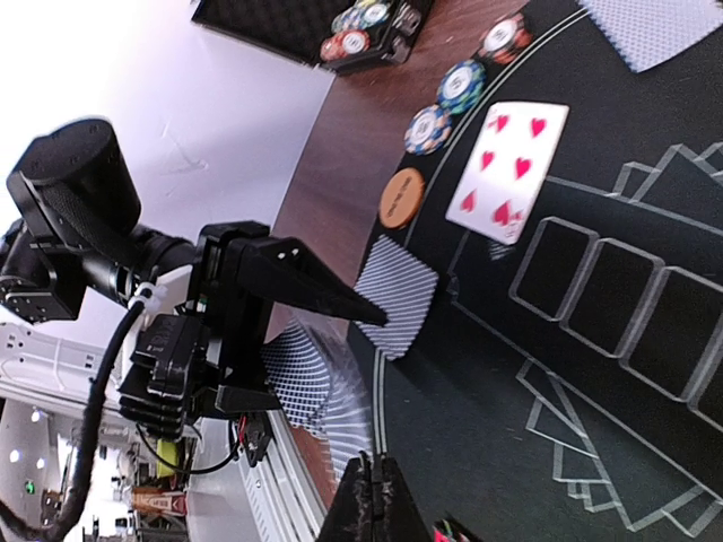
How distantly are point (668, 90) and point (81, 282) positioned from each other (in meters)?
0.360

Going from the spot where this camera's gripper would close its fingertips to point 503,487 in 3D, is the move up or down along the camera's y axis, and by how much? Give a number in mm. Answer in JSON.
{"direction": "down", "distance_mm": 53}

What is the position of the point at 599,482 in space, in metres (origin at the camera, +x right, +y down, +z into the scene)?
(0.096, 0.089, 0.121)

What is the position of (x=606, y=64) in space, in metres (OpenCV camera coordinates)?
(0.129, -0.110, 0.160)

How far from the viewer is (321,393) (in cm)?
16.8

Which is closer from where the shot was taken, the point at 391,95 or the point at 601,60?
the point at 601,60

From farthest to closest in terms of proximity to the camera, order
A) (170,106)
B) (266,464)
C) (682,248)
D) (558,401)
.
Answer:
(170,106) > (266,464) > (558,401) > (682,248)

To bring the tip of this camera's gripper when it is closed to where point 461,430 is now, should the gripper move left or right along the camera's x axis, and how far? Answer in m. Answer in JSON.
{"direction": "right", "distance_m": 0.050}

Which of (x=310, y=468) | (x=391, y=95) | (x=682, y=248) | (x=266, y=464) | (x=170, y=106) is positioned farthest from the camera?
(x=170, y=106)

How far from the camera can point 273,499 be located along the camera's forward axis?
35.3 centimetres

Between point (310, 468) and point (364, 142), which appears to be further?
point (364, 142)

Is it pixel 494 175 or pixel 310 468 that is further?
pixel 310 468

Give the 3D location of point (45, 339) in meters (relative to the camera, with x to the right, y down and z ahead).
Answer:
(-0.377, 0.084, 0.334)

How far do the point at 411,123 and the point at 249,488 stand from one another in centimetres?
45.2

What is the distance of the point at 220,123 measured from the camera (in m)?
0.535

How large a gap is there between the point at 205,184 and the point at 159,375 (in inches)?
20.54

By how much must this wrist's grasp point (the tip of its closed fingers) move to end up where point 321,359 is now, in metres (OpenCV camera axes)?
(-0.024, -0.010, 0.088)

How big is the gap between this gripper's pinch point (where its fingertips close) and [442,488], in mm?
126

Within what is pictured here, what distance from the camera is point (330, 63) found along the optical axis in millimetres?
464

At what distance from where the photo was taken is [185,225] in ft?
1.899

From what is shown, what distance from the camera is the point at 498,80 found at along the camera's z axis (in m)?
0.231

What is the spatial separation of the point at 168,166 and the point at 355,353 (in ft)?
1.453

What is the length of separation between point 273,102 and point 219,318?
0.470 meters

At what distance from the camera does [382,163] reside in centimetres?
34.1

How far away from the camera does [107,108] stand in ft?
1.488

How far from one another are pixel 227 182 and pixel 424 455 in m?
0.514

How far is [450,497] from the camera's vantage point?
7.18 inches
